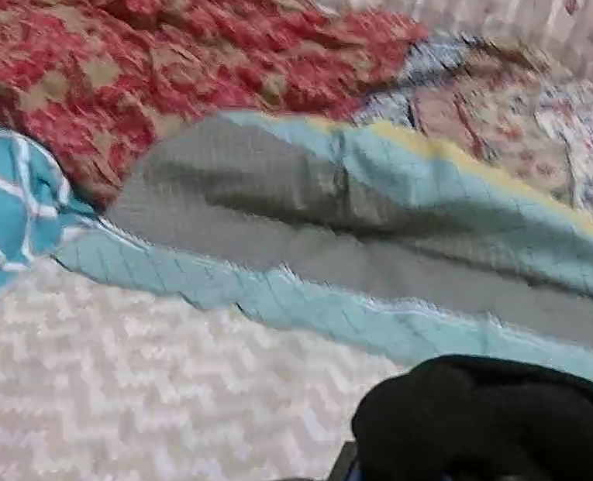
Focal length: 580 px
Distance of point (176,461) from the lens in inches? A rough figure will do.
14 in

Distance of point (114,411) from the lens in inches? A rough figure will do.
16 in

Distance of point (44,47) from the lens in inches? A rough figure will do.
28 in

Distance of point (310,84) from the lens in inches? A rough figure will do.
35 in

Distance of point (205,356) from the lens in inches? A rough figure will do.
18 in

